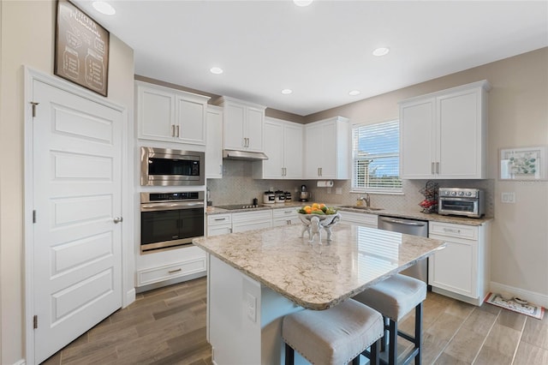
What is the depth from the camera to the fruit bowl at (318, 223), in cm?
174.1
